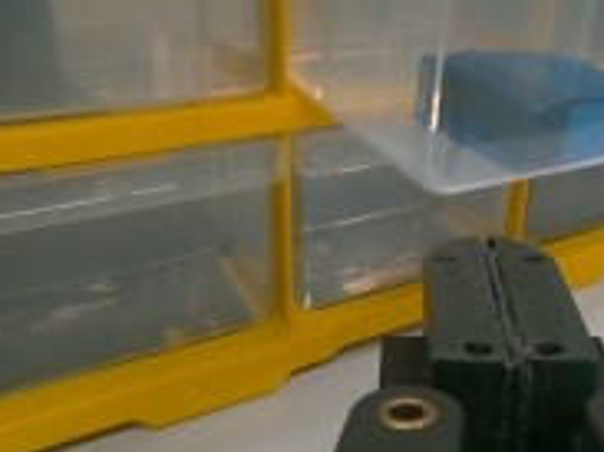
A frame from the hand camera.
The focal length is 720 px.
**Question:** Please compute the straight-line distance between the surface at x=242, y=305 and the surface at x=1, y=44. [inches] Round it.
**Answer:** About 5 inches apart.

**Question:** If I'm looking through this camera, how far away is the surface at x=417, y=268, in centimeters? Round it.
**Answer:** 32 centimeters or so.

